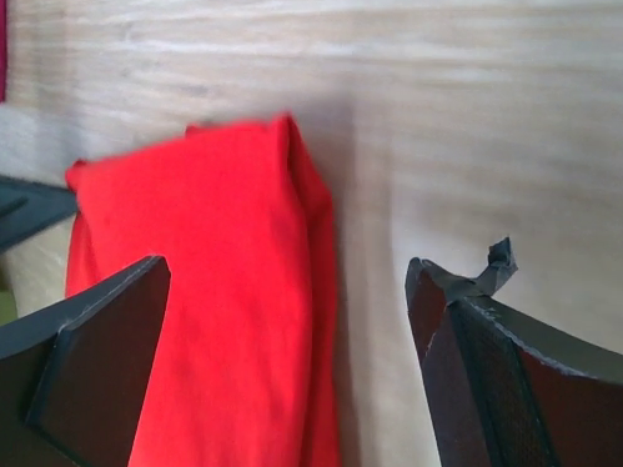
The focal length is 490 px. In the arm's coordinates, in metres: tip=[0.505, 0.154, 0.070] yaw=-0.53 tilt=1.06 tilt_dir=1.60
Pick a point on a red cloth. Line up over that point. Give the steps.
Red cloth: at (230, 201)
Where the gripper would land: (377, 254)
Gap right in the picture: about -0.070 m
Gap up in the picture: about 0.018 m
Picture right, in the arm's axes = (cos(yaw), sin(yaw)) = (cos(-0.53), sin(-0.53)) = (0.863, -0.506)
Picture up, in the arm's axes = (-sin(yaw), cos(yaw)) = (0.506, 0.863)
Move = gap right * picture right + gap up * picture up = -0.070 * (0.863, -0.506) + 0.018 * (0.506, 0.863) = (-0.051, 0.051) m
New position = tip + move = (0.505, 0.154) + (-0.051, 0.051) = (0.454, 0.205) m
Distance to move = sqrt((-0.051)^2 + 0.051^2) = 0.072 m
Lined up to begin with (within 0.02 m)? 0.072 >= 0.02, so no
